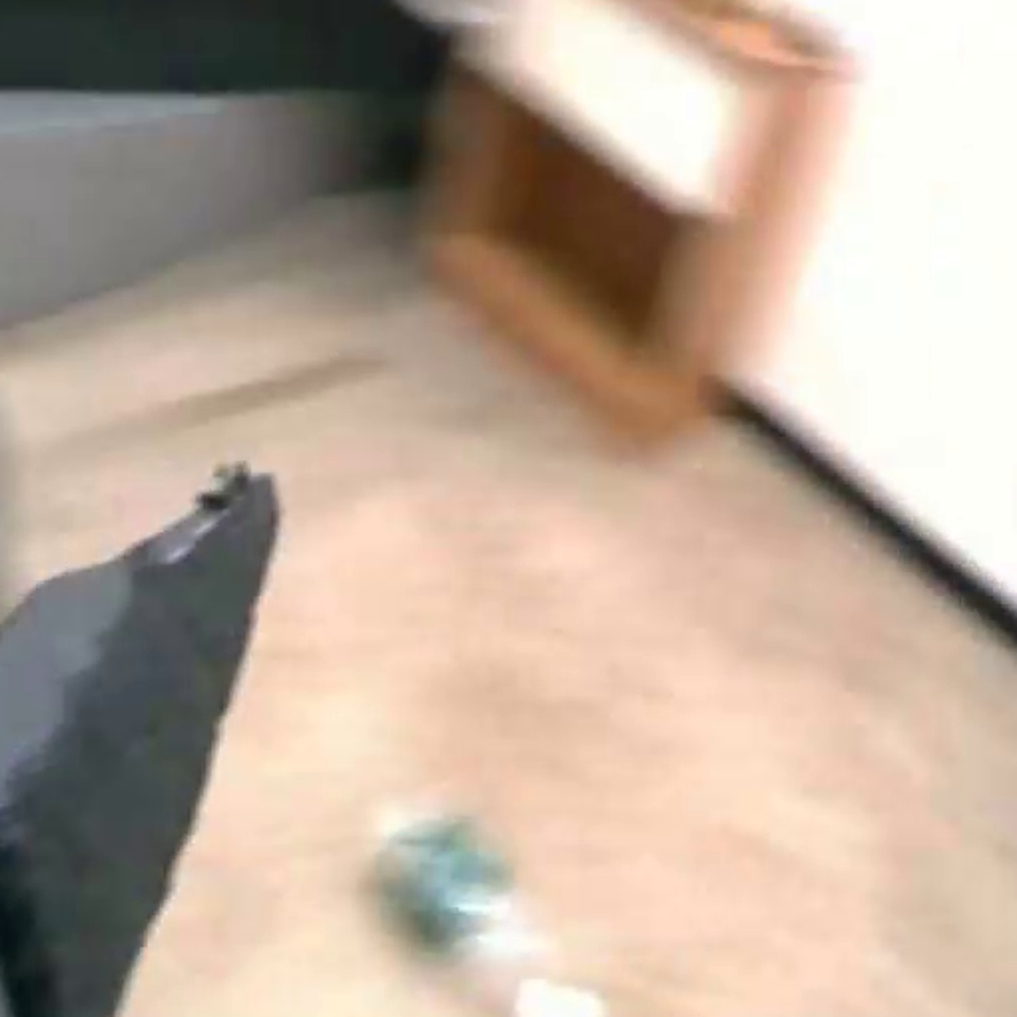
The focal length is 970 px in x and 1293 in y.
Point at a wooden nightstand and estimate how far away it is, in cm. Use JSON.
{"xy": [641, 120], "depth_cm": 121.3}
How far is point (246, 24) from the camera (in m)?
1.091
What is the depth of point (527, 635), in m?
0.992
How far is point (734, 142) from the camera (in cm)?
117.3
